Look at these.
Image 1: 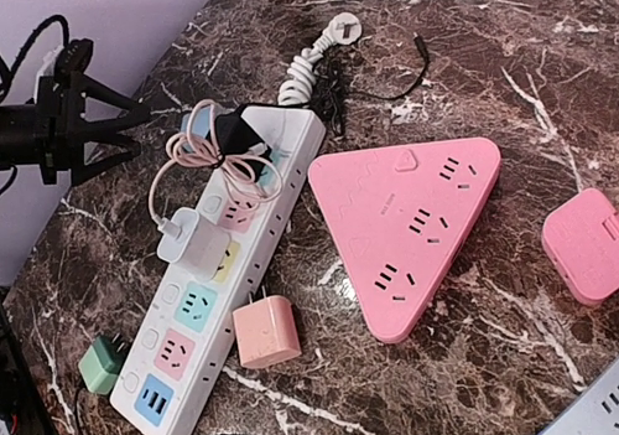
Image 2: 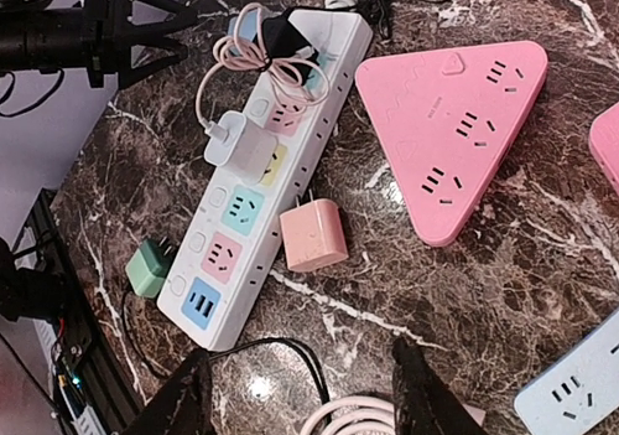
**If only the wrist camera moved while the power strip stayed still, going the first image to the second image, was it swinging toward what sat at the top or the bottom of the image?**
the bottom

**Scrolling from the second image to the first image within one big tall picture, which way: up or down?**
up

